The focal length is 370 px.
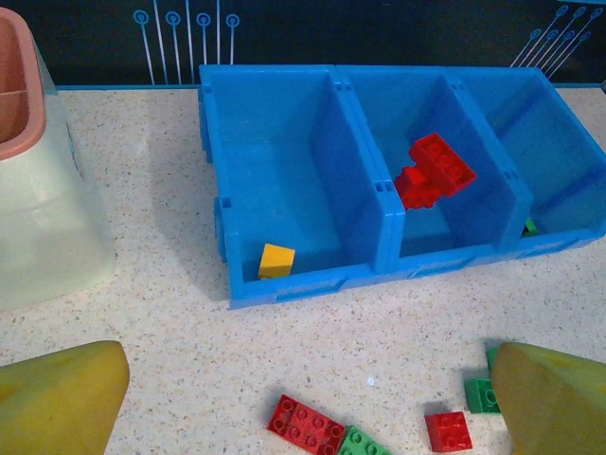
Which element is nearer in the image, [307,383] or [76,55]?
[307,383]

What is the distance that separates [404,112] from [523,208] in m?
0.201

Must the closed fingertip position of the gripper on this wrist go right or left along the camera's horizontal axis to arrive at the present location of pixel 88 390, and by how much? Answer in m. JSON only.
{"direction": "left", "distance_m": 0.048}

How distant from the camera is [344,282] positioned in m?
0.362

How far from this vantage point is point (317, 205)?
454mm

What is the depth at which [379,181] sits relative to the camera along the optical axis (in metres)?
0.349

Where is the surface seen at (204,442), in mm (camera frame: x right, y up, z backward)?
(-85, -185, -315)

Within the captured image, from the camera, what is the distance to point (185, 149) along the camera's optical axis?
0.463 m

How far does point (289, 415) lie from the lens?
1.061ft

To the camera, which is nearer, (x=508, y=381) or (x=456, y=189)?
(x=508, y=381)

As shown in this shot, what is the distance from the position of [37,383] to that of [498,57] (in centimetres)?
76.0

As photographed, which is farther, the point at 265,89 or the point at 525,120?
the point at 525,120

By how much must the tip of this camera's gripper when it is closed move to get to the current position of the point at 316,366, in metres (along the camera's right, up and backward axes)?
(0.012, -0.104, -0.271)

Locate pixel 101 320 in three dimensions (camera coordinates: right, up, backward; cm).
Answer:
(-19.1, -8.9, -34.7)

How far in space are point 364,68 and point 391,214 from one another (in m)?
0.201

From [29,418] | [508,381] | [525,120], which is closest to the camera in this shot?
[29,418]

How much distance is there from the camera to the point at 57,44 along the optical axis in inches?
17.68

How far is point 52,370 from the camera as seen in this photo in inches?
2.91

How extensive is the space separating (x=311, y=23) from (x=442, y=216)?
31.6cm

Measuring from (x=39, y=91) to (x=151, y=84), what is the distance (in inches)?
12.84

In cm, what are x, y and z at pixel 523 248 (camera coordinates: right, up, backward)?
(25.1, -2.5, -41.6)

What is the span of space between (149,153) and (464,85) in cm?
39.6

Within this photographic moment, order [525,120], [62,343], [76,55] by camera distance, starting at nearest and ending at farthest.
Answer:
1. [62,343]
2. [76,55]
3. [525,120]

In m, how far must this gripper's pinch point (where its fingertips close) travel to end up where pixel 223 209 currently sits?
0.226

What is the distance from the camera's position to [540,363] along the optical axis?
0.075 m

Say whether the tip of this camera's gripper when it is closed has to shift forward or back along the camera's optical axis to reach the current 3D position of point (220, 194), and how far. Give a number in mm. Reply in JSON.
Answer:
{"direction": "forward", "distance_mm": 216}

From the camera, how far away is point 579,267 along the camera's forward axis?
1.610ft
